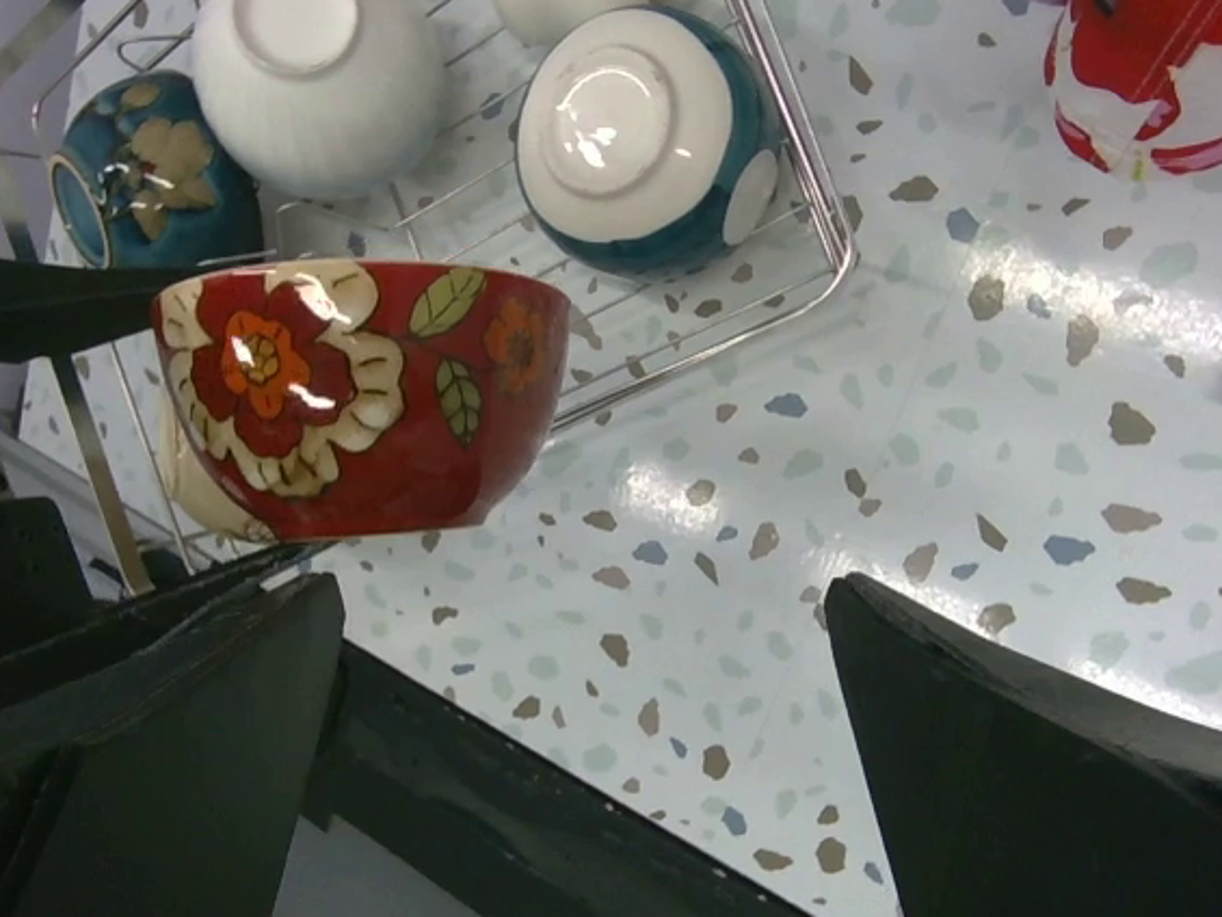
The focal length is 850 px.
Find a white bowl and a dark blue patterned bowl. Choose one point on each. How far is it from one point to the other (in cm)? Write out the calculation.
White bowl: at (319, 74), depth ≈ 36.3 cm
Dark blue patterned bowl: at (649, 139), depth ≈ 32.6 cm
Difference in the image plane ≈ 14.6 cm
Depth difference = 36.3 − 32.6 = 3.7 cm
Total distance = √(difference in the image plane² + depth difference²) = √(14.6² + 3.7²) = 15.1 cm
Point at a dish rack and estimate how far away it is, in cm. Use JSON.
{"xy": [641, 334], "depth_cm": 43.1}
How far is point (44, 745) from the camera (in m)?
0.073
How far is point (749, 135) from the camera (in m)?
0.333
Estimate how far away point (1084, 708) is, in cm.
8.5
